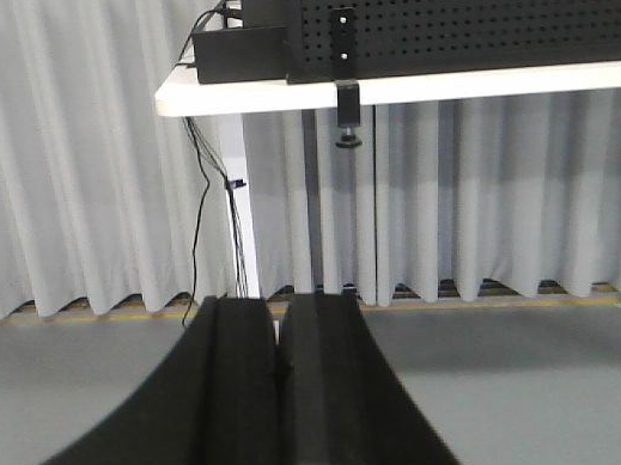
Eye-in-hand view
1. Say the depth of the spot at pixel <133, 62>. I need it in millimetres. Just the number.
1477
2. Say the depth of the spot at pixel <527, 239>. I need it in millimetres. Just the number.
1678
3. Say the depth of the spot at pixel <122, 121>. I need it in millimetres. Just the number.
1503
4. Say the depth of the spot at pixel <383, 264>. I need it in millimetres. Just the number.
1684
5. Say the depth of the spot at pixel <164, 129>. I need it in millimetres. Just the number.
1528
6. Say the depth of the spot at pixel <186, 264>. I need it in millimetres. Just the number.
1741
